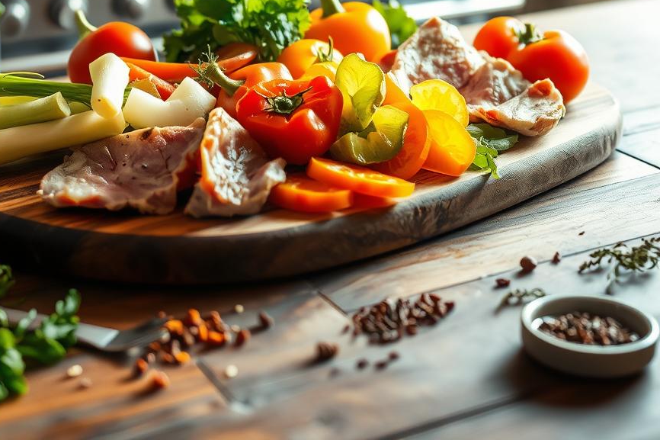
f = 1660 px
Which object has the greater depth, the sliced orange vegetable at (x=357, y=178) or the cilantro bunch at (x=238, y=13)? cilantro bunch
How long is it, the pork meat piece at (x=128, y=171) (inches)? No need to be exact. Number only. 5
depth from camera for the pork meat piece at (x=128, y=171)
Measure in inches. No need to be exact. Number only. 49
